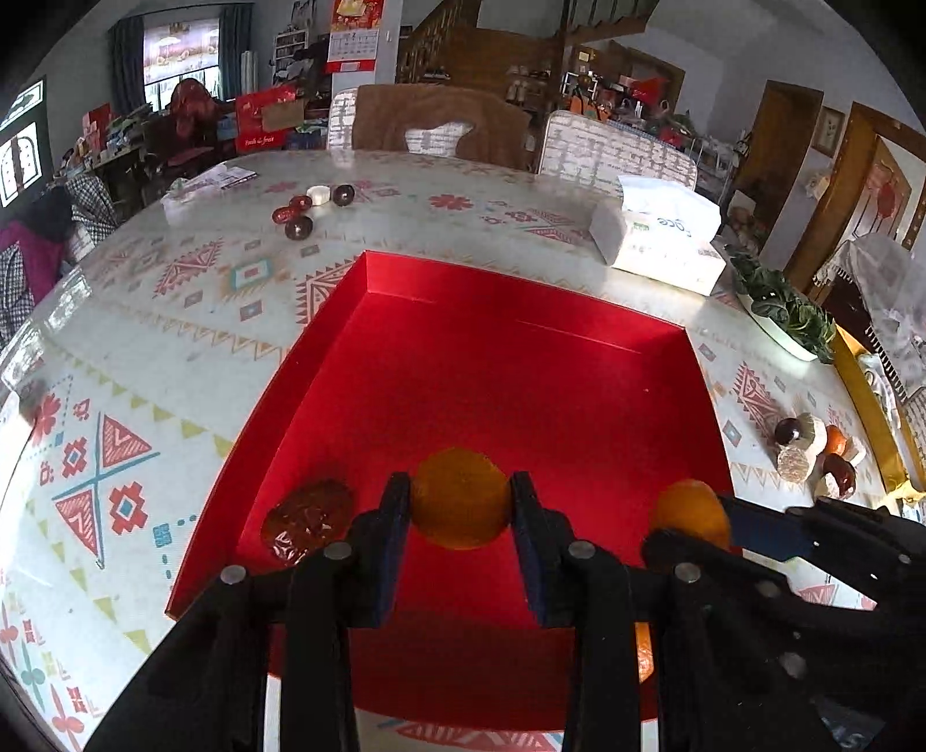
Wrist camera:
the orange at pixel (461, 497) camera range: 101 millimetres
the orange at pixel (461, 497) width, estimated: 30 millimetres
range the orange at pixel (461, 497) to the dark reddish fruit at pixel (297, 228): 297 millimetres
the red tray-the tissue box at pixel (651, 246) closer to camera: the red tray
